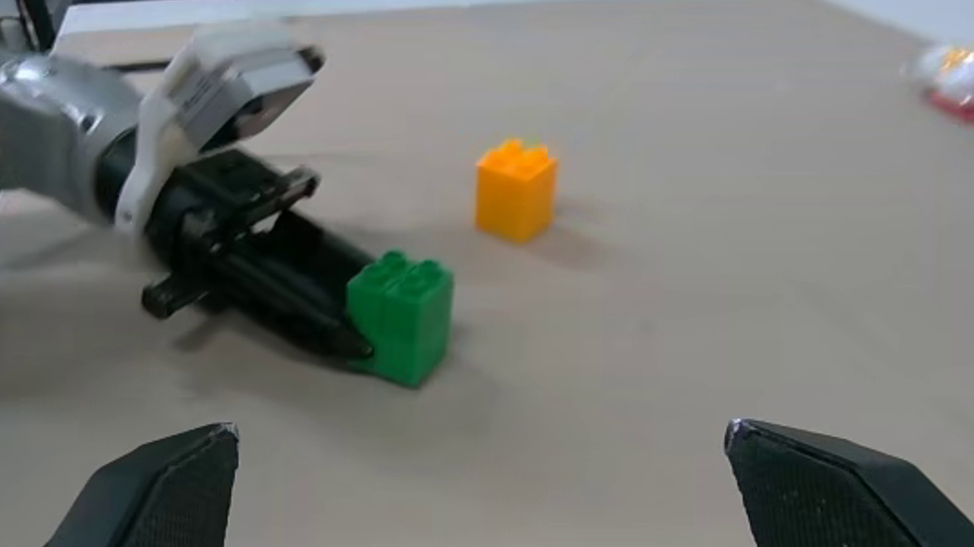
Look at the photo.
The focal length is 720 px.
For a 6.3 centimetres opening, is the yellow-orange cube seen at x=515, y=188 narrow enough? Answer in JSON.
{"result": true}

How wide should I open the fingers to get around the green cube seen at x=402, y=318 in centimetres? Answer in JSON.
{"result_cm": 4}

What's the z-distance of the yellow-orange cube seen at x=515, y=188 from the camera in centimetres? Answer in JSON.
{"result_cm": 36}

